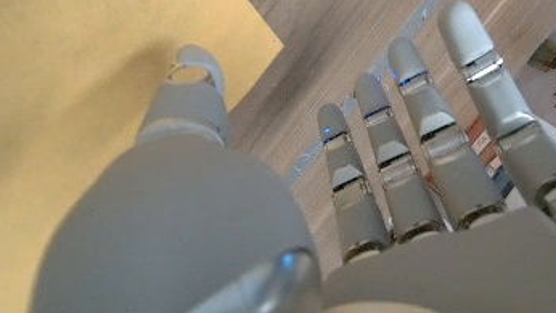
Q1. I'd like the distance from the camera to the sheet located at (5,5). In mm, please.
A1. 136 mm

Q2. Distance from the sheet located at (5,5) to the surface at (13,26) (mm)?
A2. 7 mm

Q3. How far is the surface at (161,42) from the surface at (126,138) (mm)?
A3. 48 mm

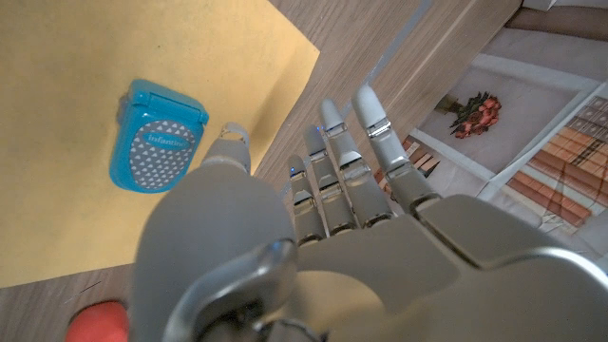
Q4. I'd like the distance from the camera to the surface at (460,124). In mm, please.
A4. 443 mm

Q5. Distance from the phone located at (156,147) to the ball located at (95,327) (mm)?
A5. 231 mm

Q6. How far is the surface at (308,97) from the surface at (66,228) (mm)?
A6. 260 mm

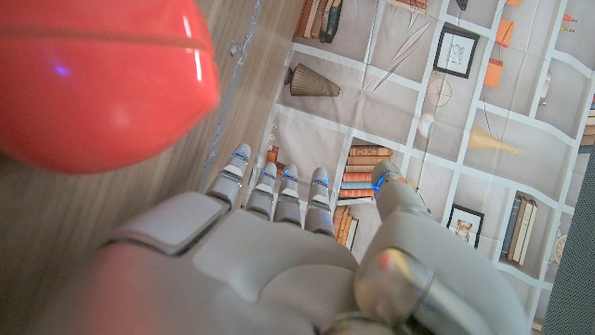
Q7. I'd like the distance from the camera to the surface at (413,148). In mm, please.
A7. 513 mm

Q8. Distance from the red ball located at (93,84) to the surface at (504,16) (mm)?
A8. 808 mm

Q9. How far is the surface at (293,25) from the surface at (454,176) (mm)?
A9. 511 mm

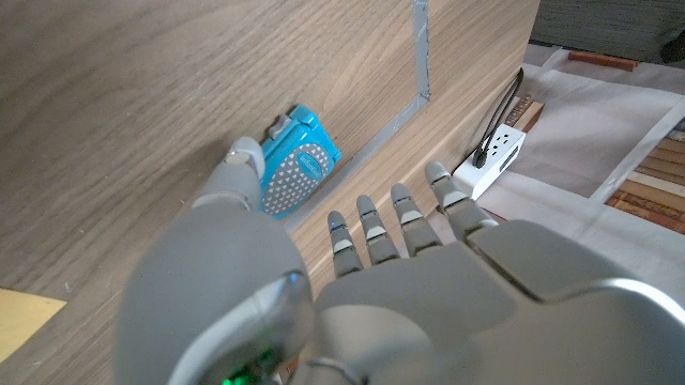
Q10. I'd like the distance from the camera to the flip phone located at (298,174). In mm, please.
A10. 176 mm

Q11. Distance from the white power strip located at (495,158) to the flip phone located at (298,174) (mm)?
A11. 402 mm

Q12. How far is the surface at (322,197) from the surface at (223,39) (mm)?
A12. 154 mm

